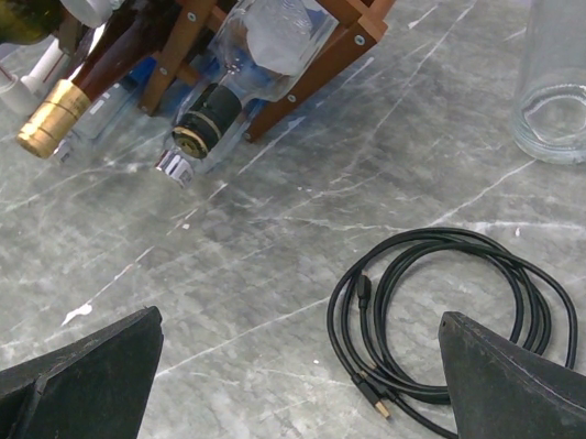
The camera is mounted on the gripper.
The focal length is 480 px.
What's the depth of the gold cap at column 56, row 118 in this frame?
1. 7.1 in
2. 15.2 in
2
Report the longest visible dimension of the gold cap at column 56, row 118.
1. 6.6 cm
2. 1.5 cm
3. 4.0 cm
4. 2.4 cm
1
